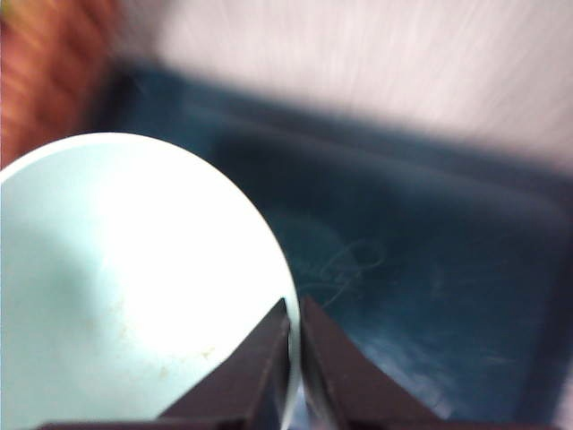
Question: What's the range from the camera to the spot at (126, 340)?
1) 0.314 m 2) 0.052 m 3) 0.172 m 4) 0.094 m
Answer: 3

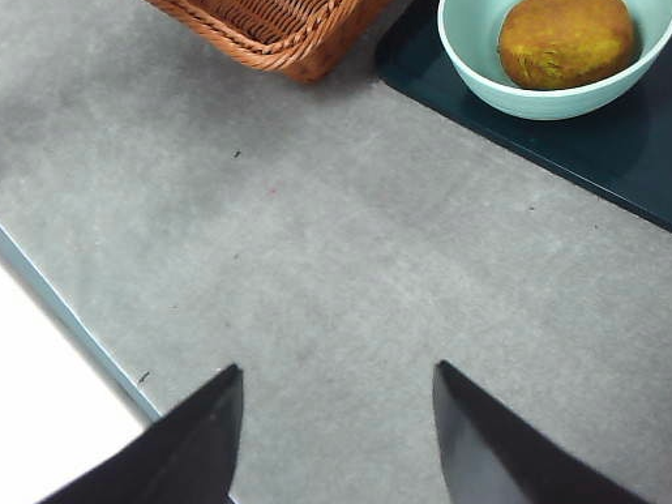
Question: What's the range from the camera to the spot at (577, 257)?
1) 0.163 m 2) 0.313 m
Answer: 2

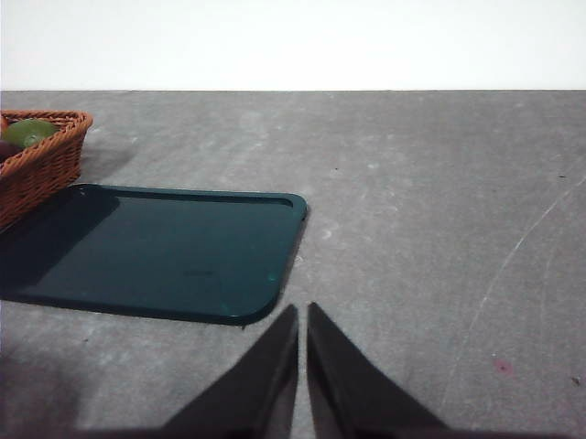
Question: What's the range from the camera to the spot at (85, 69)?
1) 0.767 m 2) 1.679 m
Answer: 1

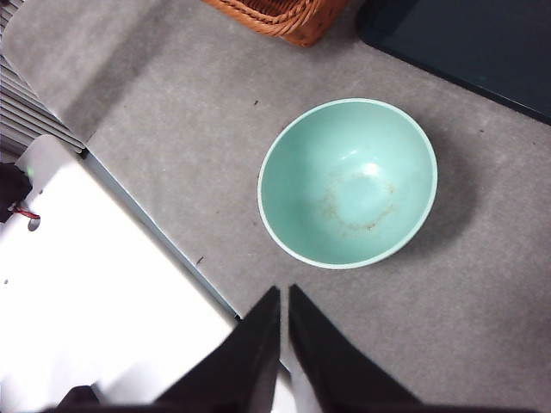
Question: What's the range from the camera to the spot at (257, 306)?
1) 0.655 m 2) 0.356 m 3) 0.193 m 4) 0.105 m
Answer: 4

